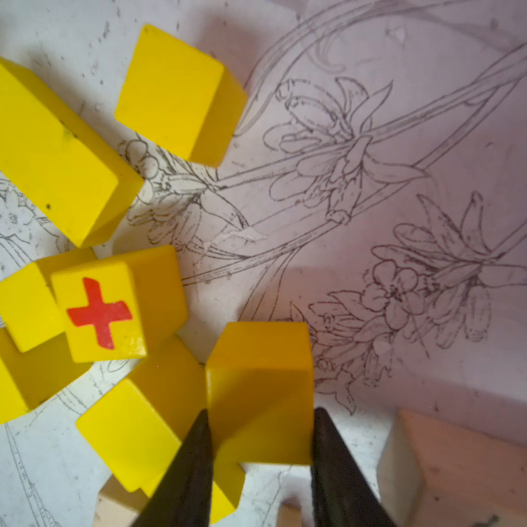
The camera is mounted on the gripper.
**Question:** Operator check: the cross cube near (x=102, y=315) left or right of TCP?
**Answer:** left

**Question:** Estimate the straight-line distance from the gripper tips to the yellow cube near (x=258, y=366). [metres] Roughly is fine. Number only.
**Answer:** 0.03

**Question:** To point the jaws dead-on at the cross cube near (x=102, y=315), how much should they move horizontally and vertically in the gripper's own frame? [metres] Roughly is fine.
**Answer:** 0.05 left, 0.03 up

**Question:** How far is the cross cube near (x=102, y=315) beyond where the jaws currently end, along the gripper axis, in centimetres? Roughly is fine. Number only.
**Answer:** 1

